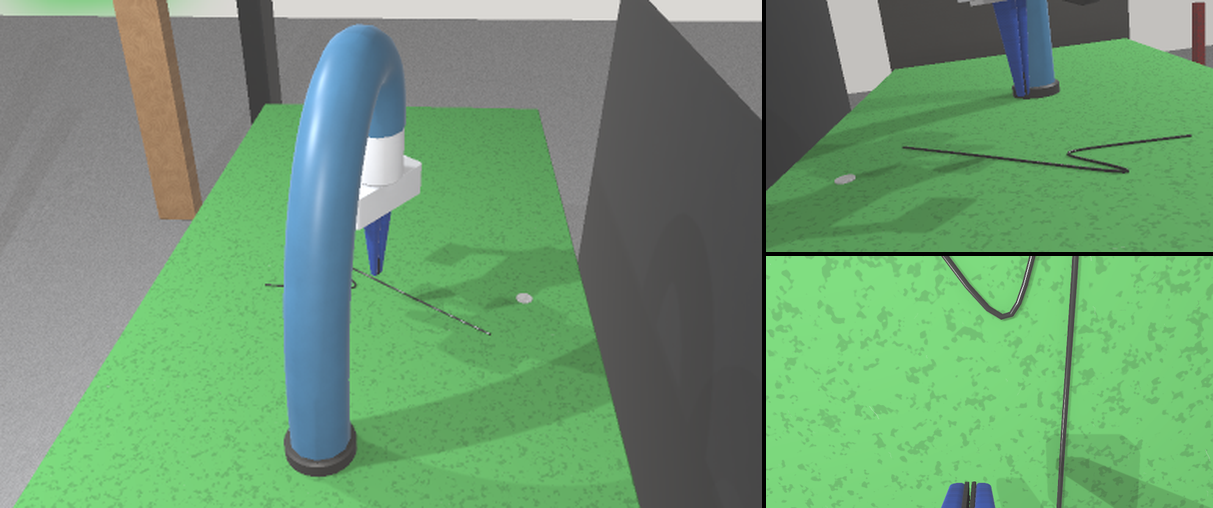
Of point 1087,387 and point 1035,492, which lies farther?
point 1035,492

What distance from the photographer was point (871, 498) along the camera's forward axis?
0.21 metres

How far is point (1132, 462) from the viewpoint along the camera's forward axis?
20.5cm

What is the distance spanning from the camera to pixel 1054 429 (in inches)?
7.73

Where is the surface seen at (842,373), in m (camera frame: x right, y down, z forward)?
(-0.089, -0.005, 0.183)

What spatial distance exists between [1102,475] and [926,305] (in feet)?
0.53

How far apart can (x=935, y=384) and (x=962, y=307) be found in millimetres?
50

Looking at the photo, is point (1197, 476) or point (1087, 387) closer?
point (1087, 387)

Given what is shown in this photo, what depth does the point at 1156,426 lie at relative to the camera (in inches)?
7.72

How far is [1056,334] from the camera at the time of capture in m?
0.18

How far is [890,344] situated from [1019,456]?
0.11 meters

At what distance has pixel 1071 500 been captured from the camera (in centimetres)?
21.4

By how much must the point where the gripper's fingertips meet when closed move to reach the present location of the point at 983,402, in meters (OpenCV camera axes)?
(0.004, -0.033, 0.060)

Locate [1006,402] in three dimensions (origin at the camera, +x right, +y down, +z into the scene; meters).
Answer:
(0.011, 0.013, 0.190)

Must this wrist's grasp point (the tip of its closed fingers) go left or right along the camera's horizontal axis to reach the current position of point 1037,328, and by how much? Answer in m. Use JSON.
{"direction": "right", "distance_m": 0.036}

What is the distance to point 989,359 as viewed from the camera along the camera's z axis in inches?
7.12

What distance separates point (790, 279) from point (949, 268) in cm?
8.7

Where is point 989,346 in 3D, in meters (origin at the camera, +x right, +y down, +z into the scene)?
(0.000, -0.021, 0.179)

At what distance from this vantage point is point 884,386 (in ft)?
0.61

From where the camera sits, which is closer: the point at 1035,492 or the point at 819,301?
the point at 819,301

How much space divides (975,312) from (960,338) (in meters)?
0.02

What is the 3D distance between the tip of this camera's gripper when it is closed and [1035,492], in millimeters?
96

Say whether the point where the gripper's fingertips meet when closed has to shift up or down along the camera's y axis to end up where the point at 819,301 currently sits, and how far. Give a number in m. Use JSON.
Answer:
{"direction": "up", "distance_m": 0.091}

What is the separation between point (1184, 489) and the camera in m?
0.21

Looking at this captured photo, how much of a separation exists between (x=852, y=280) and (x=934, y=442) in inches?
4.26
